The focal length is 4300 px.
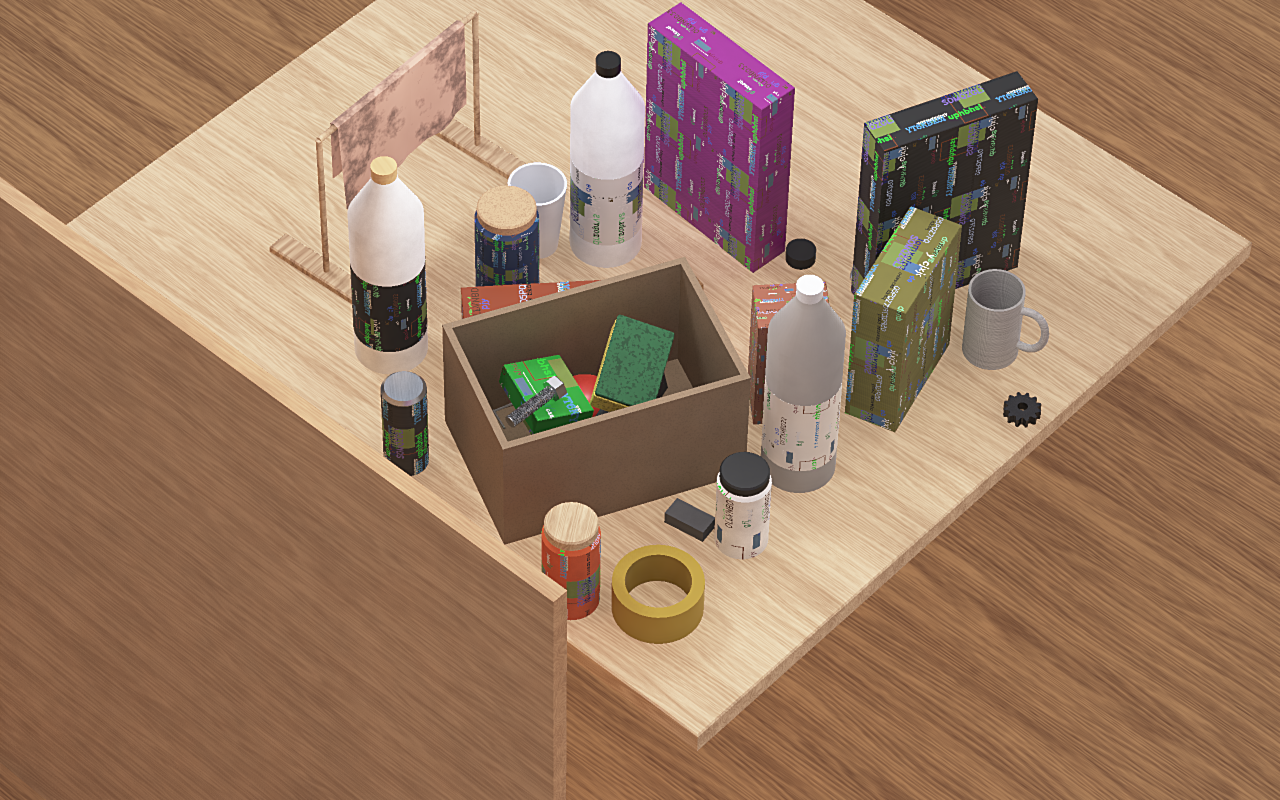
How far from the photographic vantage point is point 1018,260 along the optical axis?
5.215m

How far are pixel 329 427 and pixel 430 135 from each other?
2.842 ft

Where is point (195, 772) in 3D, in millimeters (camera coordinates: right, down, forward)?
(-534, 447, 5156)

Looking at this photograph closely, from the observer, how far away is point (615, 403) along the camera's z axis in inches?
193.20

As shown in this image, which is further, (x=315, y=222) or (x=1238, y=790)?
(x=1238, y=790)

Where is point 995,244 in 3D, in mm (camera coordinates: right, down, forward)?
(428, -187, 5170)

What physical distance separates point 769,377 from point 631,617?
316 mm

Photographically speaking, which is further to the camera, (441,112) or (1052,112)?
(1052,112)

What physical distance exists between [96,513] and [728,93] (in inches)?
34.77

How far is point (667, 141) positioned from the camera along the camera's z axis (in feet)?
17.059

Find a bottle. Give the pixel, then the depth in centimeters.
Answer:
(388,272), 496.1 centimeters

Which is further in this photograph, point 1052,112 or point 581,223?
point 1052,112

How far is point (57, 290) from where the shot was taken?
4.651 m

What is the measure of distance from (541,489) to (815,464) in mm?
324

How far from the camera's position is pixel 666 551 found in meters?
4.866

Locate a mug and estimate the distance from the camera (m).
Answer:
(997, 320), 5.049 m

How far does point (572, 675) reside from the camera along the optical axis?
5.700 metres

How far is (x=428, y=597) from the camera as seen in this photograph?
4455 millimetres

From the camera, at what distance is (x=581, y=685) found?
223.99 inches
